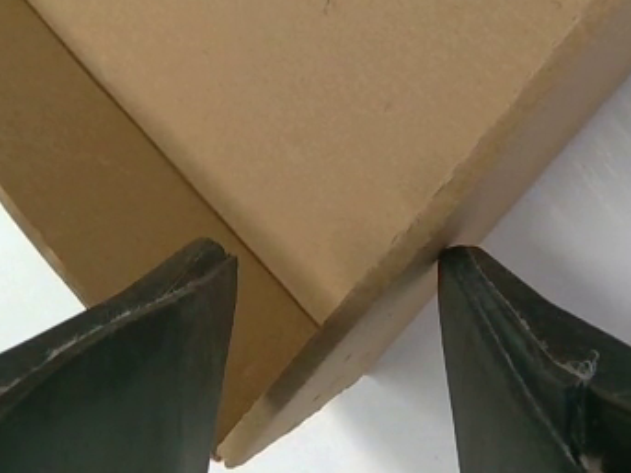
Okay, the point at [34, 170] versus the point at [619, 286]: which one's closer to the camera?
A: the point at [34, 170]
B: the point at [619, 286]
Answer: B
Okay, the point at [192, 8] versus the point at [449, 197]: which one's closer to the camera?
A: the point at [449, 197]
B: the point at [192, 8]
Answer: A
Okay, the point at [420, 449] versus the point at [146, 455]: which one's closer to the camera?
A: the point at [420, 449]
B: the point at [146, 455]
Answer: B
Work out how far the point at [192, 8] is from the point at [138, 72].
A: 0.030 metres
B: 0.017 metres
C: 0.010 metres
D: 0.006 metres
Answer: A
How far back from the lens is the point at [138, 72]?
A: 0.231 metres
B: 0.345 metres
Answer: A
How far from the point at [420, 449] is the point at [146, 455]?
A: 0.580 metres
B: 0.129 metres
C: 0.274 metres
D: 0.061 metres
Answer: B
